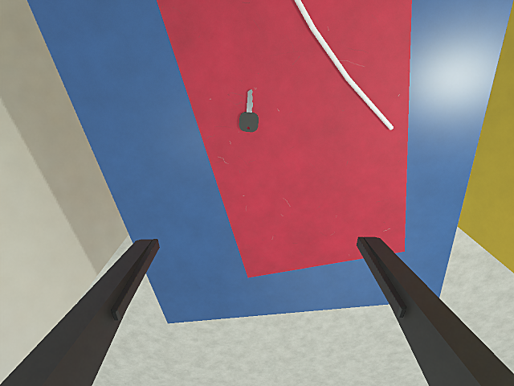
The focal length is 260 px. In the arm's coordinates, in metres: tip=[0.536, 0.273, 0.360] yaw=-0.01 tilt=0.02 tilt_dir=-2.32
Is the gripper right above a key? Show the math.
Key: at (249, 117)
Going straight down, the gripper lands at: (258, 114)
Offset right in the picture ≈ -0.013 m
Offset up in the picture ≈ -0.002 m
Picture right, in the arm's axes = (cos(yaw), sin(yaw)) = (cos(-0.01), sin(-0.01)) = (1.000, -0.010)
Picture up, in the arm's axes = (-sin(yaw), cos(yaw)) = (0.010, 1.000)
Move = offset right × picture right + offset up × picture up = -0.013 × (1.000, -0.010) + (-0.002) × (0.010, 1.000) = (-0.013, -0.002) m
Goal = tip + move = (0.536, 0.273) + (-0.013, -0.002) = (0.523, 0.271) m
Length of the move = √((-0.013)² + (-0.002)²) = 0.013 m
Lined up (within 0.02 m)? 0.013 < 0.02, so yes
